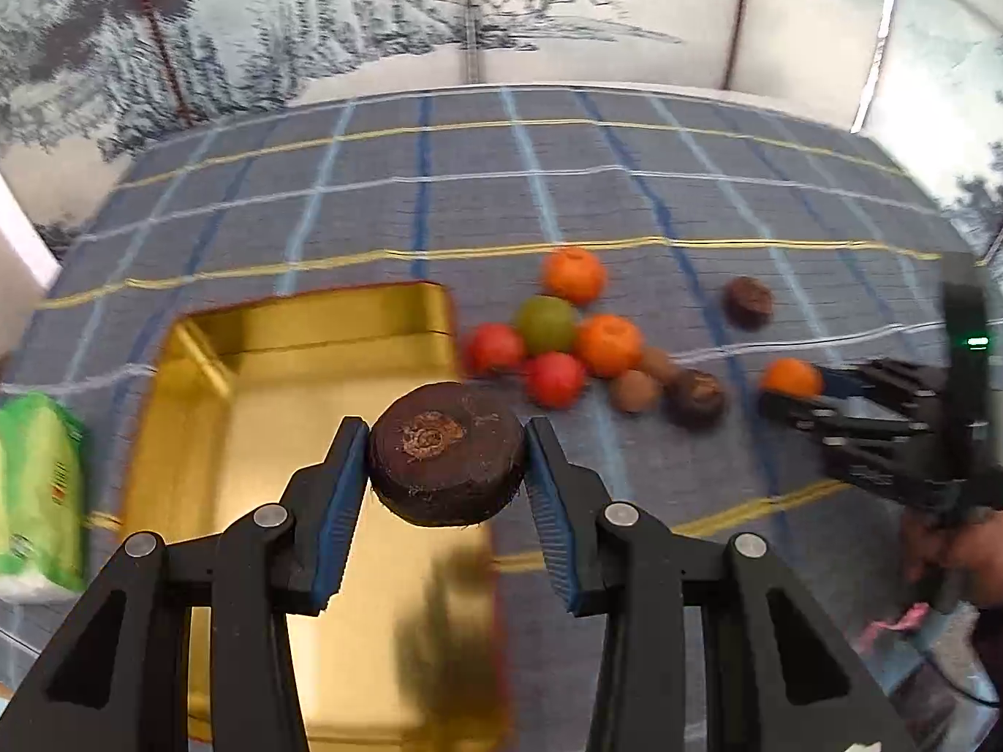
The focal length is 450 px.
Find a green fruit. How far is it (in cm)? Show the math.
Position in the image: (544, 321)
Edges: (515, 325), (577, 325)
Span in pixels = 577 − 515 = 62 px
Real span ≈ 3.7 cm
Distance = focal length × real span ÷ span in pixels = 450 × 3.7 ÷ 62 = 26.9 cm
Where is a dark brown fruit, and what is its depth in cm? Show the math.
Position in the image: (447, 446)
Edges: (368, 454), (523, 454)
Span in pixels = 523 − 368 = 155 px
Real span ≈ 3.8 cm
Distance = focal length × real span ÷ span in pixels = 450 × 3.8 ÷ 155 = 11.0 cm
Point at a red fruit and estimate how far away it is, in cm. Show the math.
Position in the image: (557, 378)
Edges: (555, 352), (555, 408)
Span in pixels = 408 − 352 = 56 px
Real span ≈ 3.1 cm
Distance = focal length × real span ÷ span in pixels = 450 × 3.1 ÷ 56 = 24.9 cm
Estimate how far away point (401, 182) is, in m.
0.413
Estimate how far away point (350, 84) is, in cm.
65.9
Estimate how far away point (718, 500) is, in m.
0.201
